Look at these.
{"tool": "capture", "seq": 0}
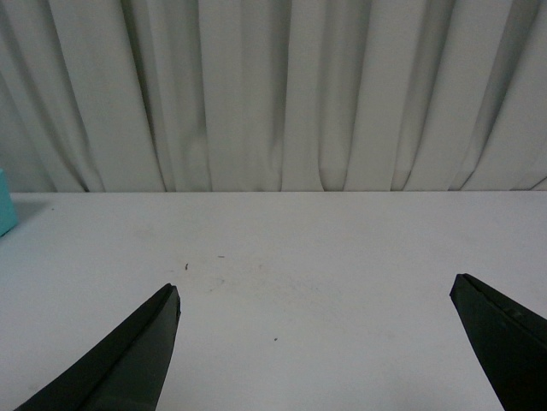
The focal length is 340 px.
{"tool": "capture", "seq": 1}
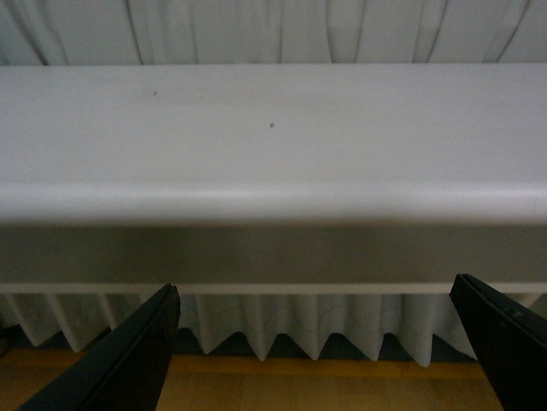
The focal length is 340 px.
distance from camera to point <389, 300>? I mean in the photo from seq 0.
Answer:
45.1 cm
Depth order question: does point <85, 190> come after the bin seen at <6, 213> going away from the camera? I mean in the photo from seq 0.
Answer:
yes
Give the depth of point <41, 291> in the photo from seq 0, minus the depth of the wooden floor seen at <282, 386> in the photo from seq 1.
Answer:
-35.4 cm
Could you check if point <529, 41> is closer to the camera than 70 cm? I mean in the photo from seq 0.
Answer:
yes
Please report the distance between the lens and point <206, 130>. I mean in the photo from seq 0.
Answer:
60.0 cm
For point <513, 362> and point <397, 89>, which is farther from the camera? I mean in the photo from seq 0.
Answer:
point <397, 89>
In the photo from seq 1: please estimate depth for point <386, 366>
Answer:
84.6 cm
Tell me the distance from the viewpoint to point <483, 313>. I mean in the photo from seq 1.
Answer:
8.5 cm
